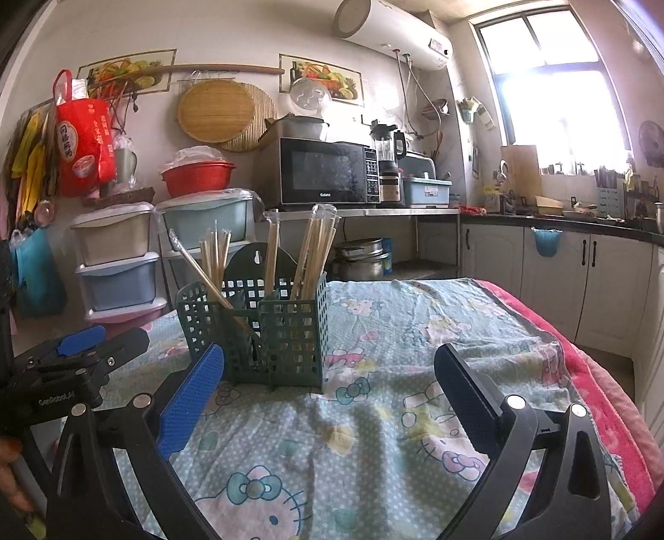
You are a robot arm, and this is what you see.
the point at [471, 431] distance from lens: 0.067m.
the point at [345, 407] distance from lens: 0.238m.
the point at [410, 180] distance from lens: 1.269m.
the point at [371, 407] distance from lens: 0.234m.
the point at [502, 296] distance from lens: 0.496m.
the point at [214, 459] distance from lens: 0.162m.
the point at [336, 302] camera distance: 0.556m.
